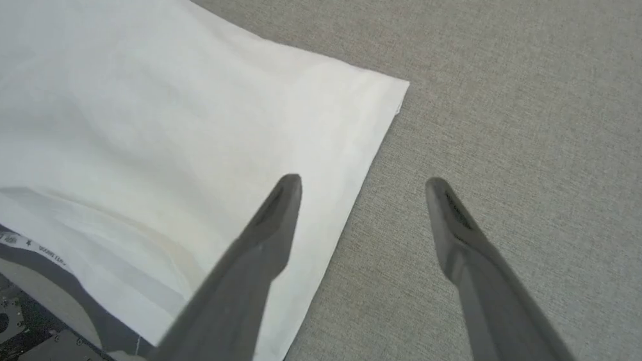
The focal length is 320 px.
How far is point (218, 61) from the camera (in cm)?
22.7
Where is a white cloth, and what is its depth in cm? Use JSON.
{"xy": [134, 117], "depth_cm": 21.3}
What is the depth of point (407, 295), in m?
0.19
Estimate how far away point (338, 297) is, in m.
0.19
